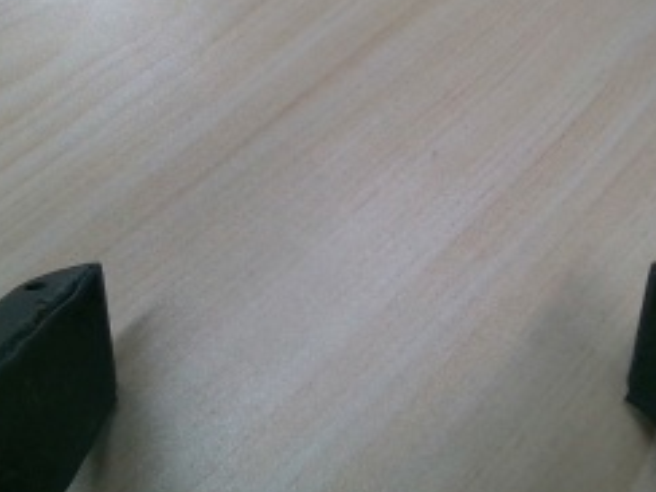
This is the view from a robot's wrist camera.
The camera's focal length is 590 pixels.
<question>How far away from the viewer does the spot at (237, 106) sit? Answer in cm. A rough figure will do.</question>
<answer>About 13 centimetres.</answer>
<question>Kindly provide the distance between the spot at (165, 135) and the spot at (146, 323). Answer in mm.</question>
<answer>It's about 44 millimetres.</answer>
